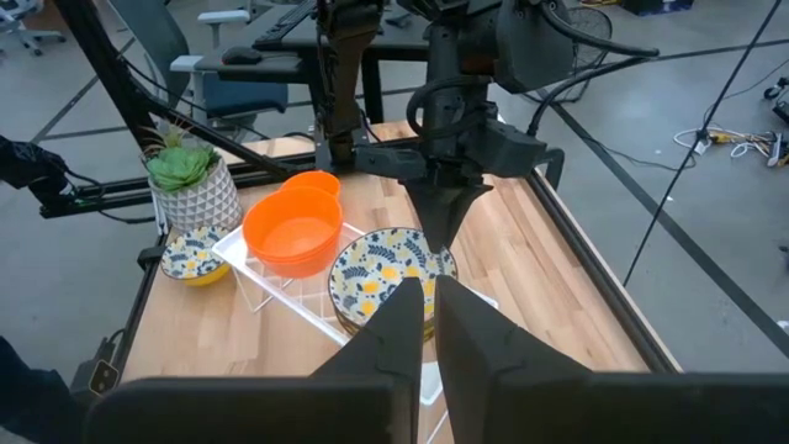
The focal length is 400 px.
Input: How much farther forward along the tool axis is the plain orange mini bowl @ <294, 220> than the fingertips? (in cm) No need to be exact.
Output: 40
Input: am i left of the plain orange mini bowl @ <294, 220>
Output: no
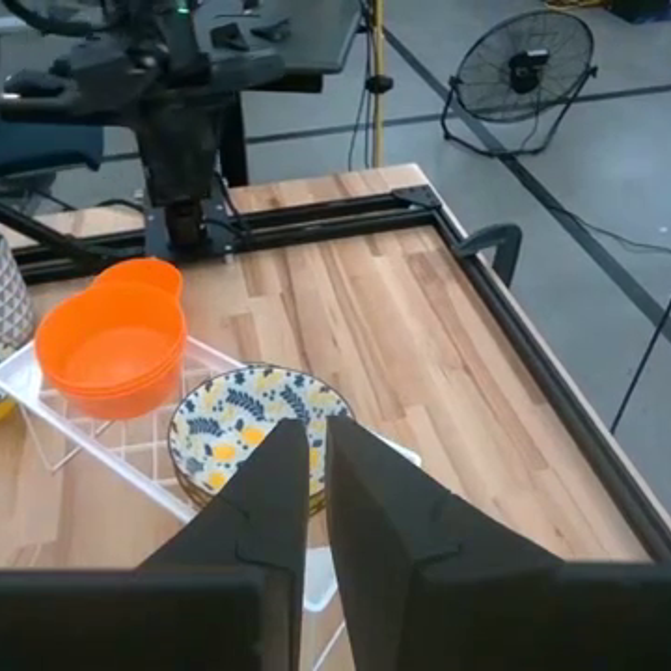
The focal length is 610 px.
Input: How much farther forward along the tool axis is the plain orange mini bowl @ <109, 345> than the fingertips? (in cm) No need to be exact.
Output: 39
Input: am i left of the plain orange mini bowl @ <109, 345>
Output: no
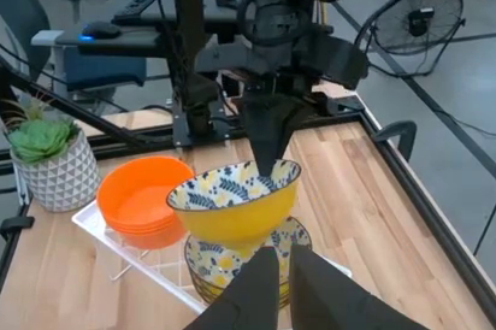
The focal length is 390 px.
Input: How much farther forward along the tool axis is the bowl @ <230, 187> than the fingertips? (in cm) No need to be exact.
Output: 28
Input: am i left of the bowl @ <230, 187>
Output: no
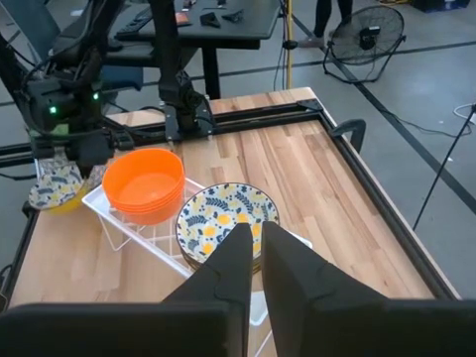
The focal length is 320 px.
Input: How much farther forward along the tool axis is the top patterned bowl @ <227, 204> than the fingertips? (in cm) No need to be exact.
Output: 30
